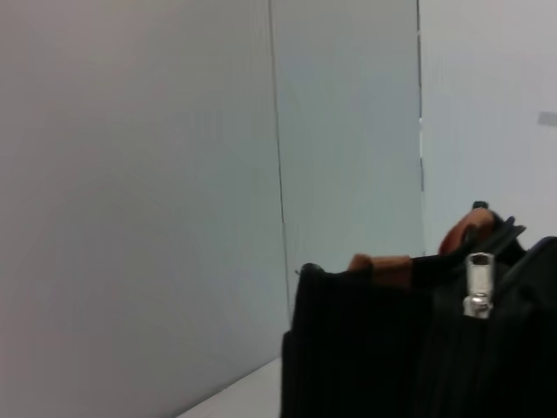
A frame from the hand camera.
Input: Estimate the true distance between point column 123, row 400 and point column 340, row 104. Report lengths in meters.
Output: roughly 0.450 meters
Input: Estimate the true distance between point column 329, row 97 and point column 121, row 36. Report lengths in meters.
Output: roughly 0.318 meters
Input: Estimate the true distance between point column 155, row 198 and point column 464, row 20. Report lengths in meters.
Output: roughly 0.637 meters
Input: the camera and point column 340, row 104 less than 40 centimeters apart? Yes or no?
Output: no
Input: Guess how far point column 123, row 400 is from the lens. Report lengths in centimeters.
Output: roughly 46.2 centimeters
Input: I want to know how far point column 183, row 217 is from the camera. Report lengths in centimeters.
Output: roughly 49.9 centimeters
